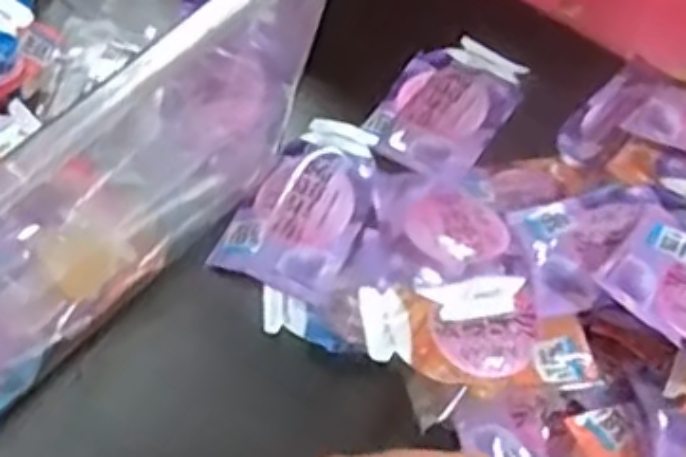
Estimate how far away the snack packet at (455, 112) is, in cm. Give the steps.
Endpoints: (488, 48), (402, 166)
Real size ~ 6.0 cm
Apparent size = sqrt((488 - 402)**2 + (166 - 48)**2) = 146 px
Focal length ~ 1060 px
Distance = focal length * real size / apparent size = 1060 * 6.0 / 146 = 43.6 cm
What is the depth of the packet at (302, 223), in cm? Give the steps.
Endpoints: (351, 125), (263, 286)
Real size ~ 7.0 cm
Apparent size = sqrt((351 - 263)**2 + (286 - 125)**2) = 183 px
Distance = focal length * real size / apparent size = 1060 * 7.0 / 183 = 40.5 cm
